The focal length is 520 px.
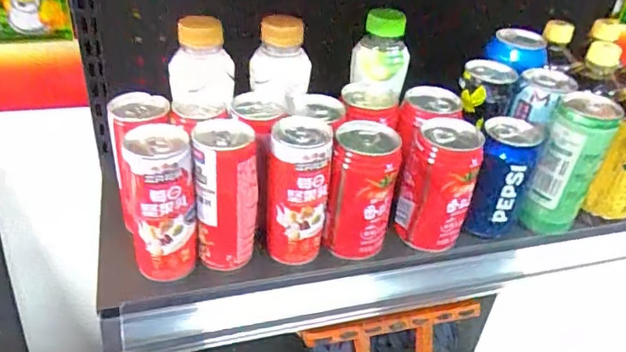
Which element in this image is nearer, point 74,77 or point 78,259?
point 74,77

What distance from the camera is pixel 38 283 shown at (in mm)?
785

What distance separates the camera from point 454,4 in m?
0.629

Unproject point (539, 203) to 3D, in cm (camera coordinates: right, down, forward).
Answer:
(23.8, 2.9, 54.7)

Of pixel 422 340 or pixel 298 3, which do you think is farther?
pixel 422 340

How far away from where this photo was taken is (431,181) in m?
0.480

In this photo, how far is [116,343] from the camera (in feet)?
1.419

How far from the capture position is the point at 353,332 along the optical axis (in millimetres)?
845

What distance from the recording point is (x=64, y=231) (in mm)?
734

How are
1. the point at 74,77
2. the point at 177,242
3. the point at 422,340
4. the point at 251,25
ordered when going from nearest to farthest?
the point at 177,242 < the point at 251,25 < the point at 74,77 < the point at 422,340

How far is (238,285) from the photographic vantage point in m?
0.463

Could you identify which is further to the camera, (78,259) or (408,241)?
(78,259)

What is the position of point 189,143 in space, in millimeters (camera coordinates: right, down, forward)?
(-100, -26, 416)

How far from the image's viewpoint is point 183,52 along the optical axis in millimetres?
477

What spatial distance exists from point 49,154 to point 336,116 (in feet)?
1.324

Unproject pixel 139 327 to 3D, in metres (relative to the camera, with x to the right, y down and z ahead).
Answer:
(-0.148, 0.130, 0.439)

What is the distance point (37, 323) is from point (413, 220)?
65.3 centimetres

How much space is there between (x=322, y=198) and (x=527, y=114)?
241 mm

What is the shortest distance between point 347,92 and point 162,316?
0.952 ft

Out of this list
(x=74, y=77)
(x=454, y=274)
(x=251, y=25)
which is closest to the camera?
(x=251, y=25)

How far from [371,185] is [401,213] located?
3.73 inches

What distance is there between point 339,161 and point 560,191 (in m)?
0.236

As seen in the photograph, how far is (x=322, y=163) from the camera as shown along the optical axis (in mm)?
434
